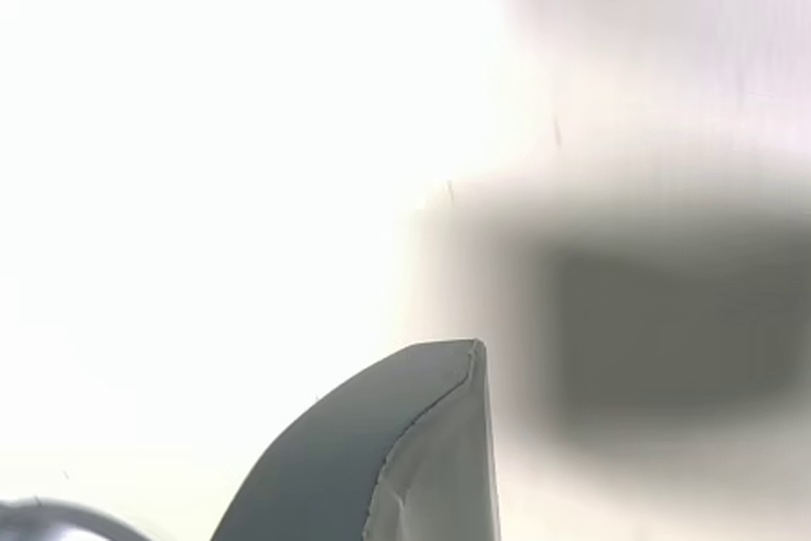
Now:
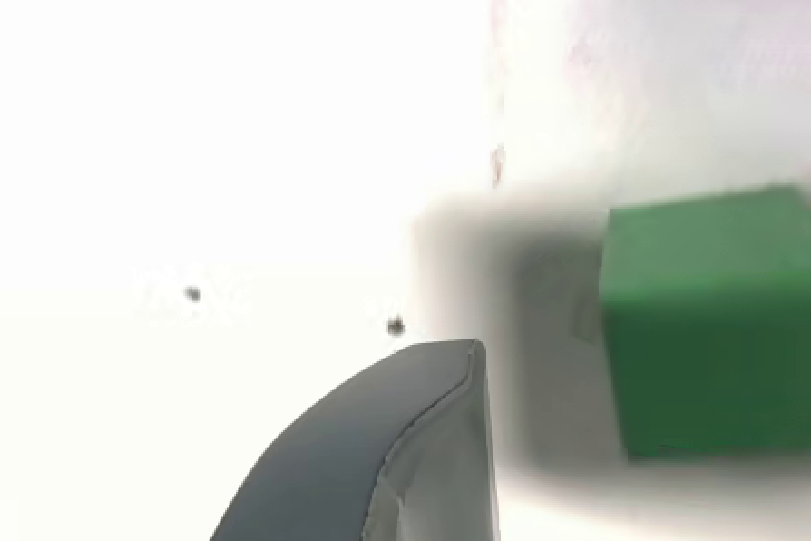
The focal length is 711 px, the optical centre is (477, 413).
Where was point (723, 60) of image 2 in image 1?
out of view
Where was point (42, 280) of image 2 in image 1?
out of view
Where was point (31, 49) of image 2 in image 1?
out of view
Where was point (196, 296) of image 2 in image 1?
out of view
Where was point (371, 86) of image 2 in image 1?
out of view
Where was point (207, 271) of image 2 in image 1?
out of view
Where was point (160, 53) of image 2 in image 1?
out of view
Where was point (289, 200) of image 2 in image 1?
out of view
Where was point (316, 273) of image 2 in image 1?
out of view
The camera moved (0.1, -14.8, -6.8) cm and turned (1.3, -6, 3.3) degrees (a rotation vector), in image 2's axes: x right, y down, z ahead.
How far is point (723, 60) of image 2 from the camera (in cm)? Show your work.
Same point in image 1: out of view, so can't triangulate
Depth ~ 13.5 cm
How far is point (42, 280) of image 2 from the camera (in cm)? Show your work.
Same point in image 1: out of view, so can't triangulate
Depth ~ 20.3 cm
